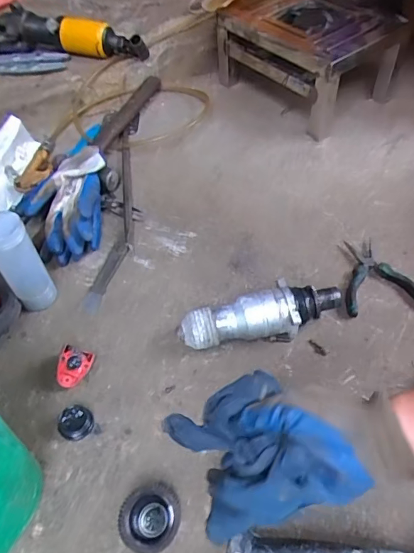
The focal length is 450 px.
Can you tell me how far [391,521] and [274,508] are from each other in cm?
20.7

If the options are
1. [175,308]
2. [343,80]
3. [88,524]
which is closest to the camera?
[88,524]

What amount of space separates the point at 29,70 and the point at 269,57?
1.833ft

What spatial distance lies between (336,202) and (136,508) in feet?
1.87

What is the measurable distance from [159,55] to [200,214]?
0.56 metres

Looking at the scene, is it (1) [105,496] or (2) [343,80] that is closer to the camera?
(1) [105,496]

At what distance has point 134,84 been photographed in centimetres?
108.7

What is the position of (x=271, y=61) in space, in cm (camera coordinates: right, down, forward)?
(12.9, -43.0, 92.3)

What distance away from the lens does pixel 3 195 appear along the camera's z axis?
0.84 m

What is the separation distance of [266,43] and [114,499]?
0.87m

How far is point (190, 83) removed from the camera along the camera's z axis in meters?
1.09

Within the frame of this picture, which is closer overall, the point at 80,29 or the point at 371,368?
the point at 371,368

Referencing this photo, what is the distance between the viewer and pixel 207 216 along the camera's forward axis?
2.572ft

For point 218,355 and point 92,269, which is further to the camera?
point 92,269

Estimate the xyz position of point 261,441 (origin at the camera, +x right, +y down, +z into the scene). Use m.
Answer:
(0.045, 0.136, 0.366)

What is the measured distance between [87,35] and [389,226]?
0.81 metres

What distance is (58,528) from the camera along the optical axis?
47.9 cm

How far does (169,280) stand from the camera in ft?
2.31

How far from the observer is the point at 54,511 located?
1.613 ft

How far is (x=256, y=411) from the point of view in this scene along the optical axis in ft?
1.20

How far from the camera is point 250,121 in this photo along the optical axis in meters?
0.98

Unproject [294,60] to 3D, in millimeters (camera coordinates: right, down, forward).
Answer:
(169, -415, 883)

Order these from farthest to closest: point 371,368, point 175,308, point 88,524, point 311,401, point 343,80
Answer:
point 343,80, point 175,308, point 371,368, point 88,524, point 311,401
